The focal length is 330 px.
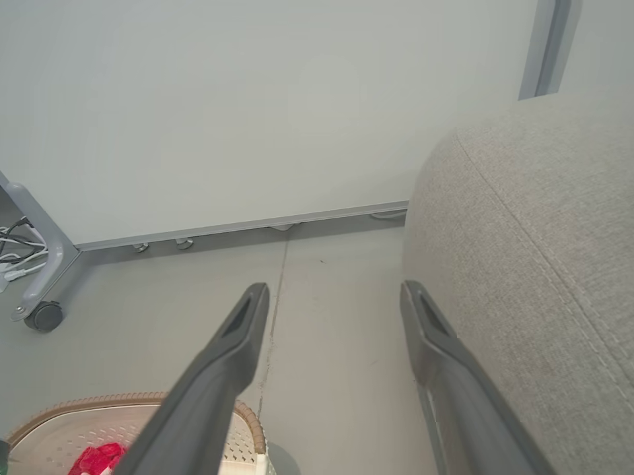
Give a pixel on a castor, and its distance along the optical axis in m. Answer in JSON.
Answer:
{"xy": [43, 318], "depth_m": 0.649}

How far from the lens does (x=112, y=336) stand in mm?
623

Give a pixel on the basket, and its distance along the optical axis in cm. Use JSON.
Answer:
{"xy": [105, 405], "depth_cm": 34.9}

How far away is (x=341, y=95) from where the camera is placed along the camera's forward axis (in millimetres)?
559

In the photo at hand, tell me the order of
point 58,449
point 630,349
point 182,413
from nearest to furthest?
1. point 182,413
2. point 630,349
3. point 58,449

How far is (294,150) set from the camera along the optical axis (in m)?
0.619

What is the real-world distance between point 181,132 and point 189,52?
0.131 meters

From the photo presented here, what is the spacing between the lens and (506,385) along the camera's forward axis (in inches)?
6.27

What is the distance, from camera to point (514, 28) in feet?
1.640

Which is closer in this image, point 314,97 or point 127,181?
point 314,97

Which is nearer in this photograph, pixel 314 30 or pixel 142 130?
pixel 314 30

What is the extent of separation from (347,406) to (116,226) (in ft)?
2.015

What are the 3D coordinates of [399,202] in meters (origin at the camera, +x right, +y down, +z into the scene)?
(0.177, -0.073, 0.692)

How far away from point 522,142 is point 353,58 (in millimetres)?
368

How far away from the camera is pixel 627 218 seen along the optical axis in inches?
5.94

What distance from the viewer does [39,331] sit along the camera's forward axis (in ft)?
2.164

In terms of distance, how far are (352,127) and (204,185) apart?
31.0 cm

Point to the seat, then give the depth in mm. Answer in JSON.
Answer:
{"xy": [568, 264], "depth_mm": 152}

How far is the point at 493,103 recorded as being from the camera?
56.7cm

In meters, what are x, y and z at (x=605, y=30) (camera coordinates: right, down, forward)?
(0.454, -0.329, 0.495)
